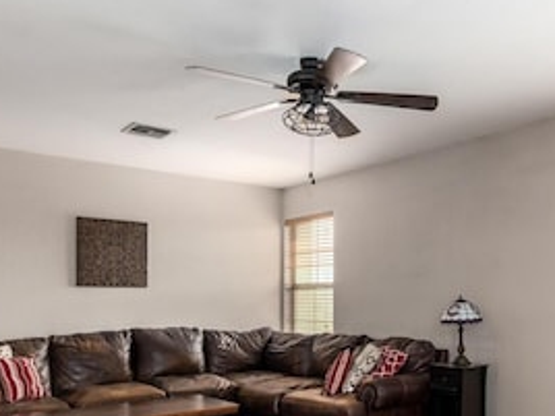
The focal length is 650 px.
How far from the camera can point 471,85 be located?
382 centimetres

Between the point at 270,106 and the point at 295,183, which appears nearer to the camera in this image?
the point at 270,106

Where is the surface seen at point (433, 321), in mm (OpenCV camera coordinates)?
(1315, 954, 5226)

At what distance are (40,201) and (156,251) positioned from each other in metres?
1.09

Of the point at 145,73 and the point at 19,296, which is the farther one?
the point at 19,296

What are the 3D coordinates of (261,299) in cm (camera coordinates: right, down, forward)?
(-14, 101, 716)

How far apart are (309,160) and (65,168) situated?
2.13 metres

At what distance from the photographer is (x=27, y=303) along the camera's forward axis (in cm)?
594

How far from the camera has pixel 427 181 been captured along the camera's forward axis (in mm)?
5454

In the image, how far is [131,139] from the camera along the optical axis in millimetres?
5494

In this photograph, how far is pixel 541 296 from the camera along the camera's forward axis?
168 inches

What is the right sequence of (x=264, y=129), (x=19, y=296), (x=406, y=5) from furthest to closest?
(x=19, y=296)
(x=264, y=129)
(x=406, y=5)

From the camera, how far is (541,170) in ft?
14.5

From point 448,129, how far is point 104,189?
10.7 feet

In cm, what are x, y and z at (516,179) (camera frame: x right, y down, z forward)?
(176, -22, 460)

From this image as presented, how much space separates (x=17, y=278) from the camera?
5.92 meters

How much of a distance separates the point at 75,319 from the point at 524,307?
3.97 metres

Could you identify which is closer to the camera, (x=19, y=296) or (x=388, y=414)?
(x=388, y=414)

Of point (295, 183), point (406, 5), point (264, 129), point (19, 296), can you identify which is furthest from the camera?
point (295, 183)

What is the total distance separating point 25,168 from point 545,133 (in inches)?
169

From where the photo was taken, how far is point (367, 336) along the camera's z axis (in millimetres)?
5825

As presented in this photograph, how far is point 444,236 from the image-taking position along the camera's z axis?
5209 mm

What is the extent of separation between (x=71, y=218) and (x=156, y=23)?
10.8ft
